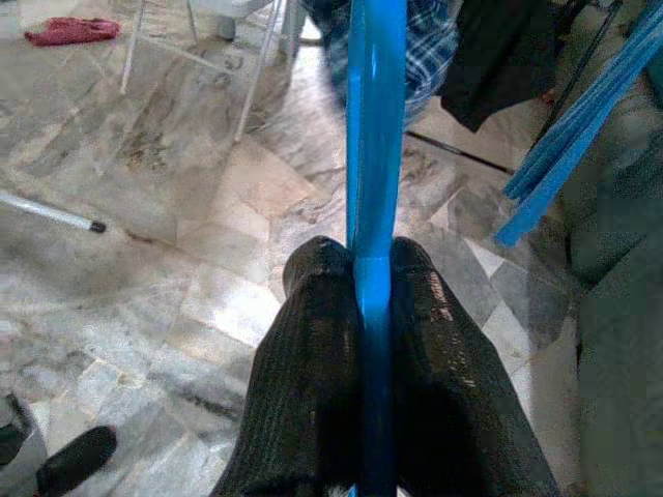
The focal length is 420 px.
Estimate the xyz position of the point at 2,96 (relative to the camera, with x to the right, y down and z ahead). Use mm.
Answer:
(-902, -407, 1139)

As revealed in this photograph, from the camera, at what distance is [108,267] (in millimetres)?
912

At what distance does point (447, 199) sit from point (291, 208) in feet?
1.54

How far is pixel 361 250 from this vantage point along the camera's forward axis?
0.07 meters

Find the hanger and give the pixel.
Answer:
[373,154]

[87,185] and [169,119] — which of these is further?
[169,119]

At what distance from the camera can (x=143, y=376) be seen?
2.633 ft

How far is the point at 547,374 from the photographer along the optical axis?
960 mm

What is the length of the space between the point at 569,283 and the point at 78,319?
3.914 ft

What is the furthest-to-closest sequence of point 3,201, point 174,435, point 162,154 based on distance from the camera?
point 162,154 → point 3,201 → point 174,435

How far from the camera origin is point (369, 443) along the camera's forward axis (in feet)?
0.21

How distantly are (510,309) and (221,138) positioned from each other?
91.0 cm

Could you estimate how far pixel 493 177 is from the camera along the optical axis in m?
1.33

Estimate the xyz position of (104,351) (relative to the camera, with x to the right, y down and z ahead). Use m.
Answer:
(-0.448, 0.207, 0.816)

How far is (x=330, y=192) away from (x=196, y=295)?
1.518ft

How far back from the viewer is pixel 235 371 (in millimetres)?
836

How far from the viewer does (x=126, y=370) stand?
80.4 cm

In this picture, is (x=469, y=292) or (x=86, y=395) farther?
(x=469, y=292)
